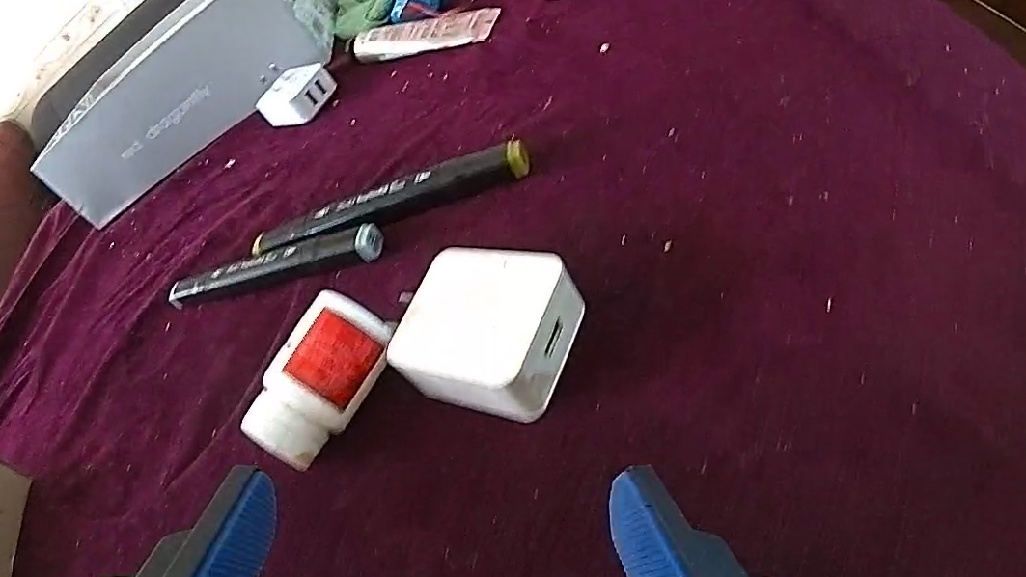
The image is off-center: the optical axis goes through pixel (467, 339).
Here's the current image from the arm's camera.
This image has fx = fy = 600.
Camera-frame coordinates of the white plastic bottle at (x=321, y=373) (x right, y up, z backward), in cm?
(-3.8, -1.5, -19.3)
